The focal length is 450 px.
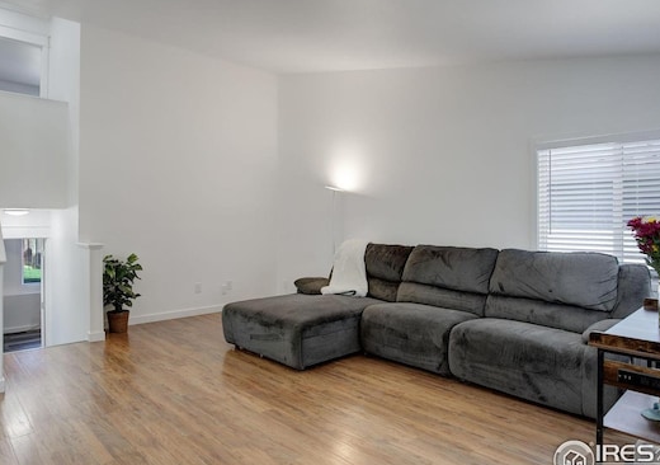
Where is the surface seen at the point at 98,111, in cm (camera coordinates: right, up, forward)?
(-250, 131, 469)

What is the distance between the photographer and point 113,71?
4.76 metres

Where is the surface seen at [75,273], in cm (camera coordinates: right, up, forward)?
(-274, -45, 466)

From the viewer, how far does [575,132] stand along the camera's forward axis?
392cm

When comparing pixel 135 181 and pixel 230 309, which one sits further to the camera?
pixel 135 181

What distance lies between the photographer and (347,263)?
4860 mm

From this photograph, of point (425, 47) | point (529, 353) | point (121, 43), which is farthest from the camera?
point (121, 43)

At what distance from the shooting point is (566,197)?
158 inches

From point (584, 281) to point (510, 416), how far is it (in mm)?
1225

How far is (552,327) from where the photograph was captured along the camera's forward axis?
3.49 m

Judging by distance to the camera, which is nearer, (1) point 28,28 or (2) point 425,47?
(2) point 425,47

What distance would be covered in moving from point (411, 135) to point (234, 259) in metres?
2.74

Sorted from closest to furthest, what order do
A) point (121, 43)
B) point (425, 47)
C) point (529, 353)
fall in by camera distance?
point (529, 353)
point (425, 47)
point (121, 43)

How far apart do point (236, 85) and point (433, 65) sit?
2573 mm

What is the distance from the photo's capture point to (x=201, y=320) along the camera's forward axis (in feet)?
17.0

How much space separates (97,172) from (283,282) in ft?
9.01

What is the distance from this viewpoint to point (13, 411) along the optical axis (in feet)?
8.99

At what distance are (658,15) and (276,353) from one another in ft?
11.4

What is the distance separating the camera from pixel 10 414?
2.69m

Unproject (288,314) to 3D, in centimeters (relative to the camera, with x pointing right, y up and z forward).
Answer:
(-35, -69, 375)

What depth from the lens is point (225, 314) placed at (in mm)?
4155

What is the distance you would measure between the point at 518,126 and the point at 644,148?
0.98 meters

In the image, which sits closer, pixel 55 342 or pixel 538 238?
pixel 538 238
